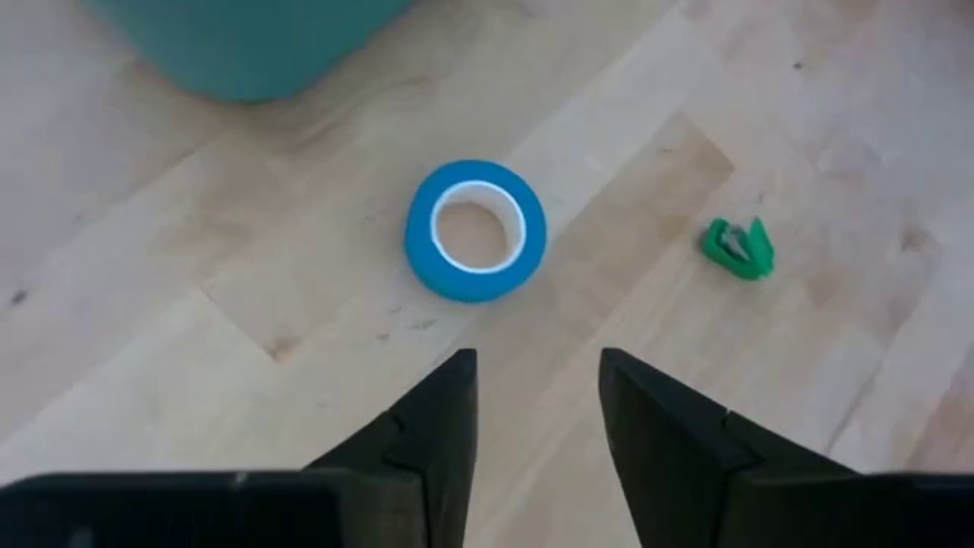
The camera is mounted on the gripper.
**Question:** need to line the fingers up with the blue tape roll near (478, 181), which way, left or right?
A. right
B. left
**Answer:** B

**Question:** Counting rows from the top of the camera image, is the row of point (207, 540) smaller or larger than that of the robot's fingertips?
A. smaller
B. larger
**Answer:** B

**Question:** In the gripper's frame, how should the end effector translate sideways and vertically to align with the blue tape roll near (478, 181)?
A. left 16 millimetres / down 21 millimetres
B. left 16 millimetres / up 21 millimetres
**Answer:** B

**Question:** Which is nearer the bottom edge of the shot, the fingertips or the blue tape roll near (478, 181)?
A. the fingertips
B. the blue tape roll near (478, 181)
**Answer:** A

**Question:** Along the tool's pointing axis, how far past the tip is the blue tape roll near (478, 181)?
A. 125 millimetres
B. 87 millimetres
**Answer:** A

